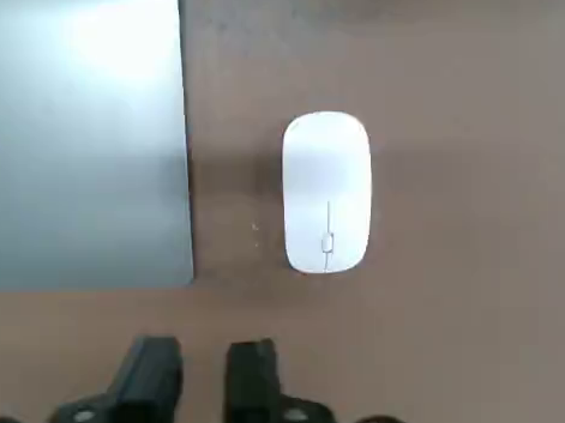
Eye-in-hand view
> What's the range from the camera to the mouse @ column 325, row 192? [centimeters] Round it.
31 cm
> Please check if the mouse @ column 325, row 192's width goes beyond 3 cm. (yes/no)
Yes
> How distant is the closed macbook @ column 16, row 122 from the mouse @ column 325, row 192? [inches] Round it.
8 in
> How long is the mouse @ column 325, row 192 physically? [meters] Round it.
0.11 m
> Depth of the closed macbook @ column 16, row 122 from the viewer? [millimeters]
302 mm
